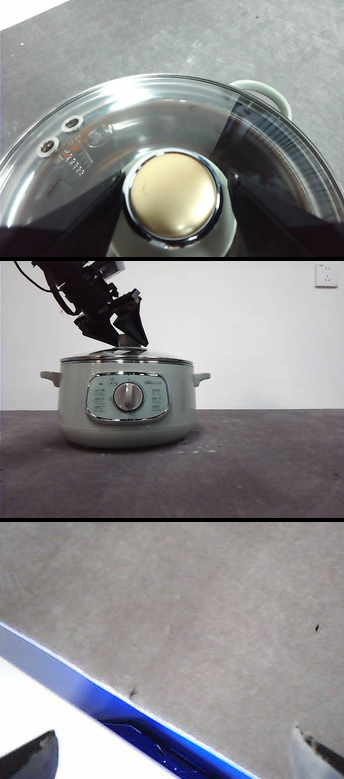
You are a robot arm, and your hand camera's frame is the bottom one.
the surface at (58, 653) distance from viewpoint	40 cm.
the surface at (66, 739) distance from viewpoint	36 cm.
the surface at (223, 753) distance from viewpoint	34 cm.
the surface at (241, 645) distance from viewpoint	36 cm.
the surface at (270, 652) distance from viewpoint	36 cm.
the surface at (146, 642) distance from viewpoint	38 cm.
